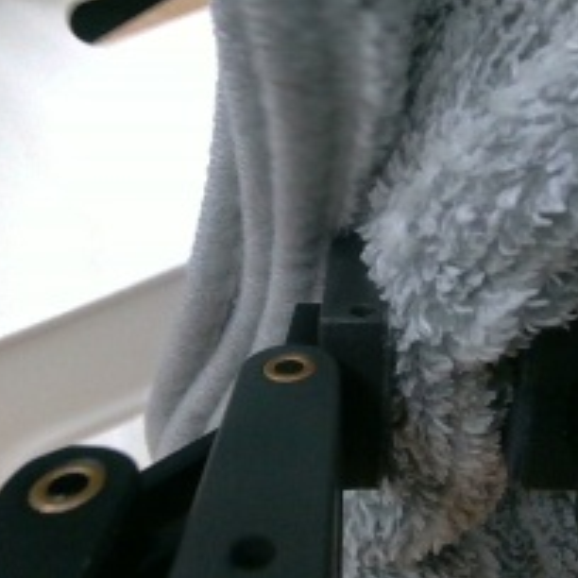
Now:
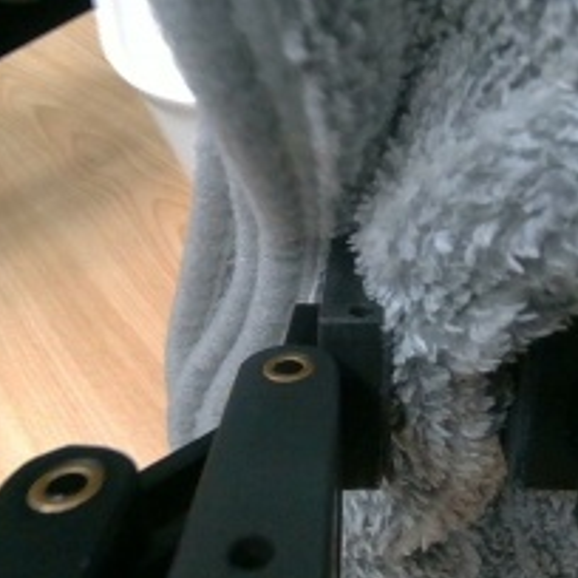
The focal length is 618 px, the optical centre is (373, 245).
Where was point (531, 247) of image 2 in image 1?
moved
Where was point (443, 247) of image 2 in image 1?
moved
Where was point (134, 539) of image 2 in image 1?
on the gripper
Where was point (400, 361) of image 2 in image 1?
moved
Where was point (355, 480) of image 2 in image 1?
on the gripper
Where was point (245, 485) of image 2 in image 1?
on the gripper
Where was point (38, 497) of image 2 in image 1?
on the gripper
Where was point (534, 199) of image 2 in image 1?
moved
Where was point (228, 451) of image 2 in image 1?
on the gripper
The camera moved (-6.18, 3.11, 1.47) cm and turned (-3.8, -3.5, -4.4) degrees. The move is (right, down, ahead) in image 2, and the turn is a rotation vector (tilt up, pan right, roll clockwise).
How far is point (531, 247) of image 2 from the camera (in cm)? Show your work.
Same point in image 1: it moved, so can't triangulate
Estimated depth: about 6.7 cm
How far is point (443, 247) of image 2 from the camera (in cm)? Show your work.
Same point in image 1: it moved, so can't triangulate
Estimated depth: about 7.3 cm
